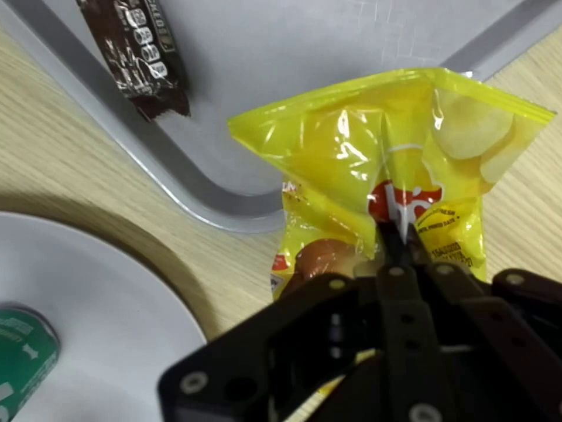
From where this photo was taken, how far away is point (31, 205)? I need it in centimeters. Return JSON.
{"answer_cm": 28.2}
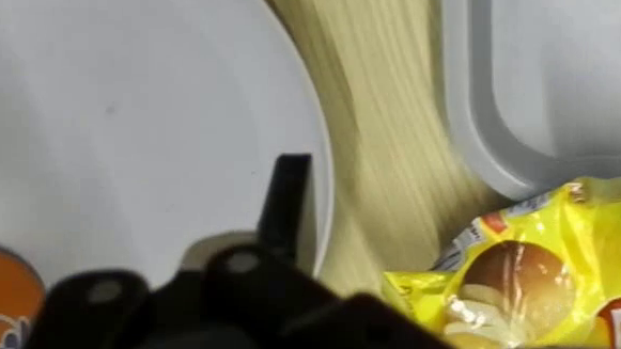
From where this photo was taken, how far away is the yellow bag at (584, 252)? I need it in centimeters. Return JSON.
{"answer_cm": 30.6}
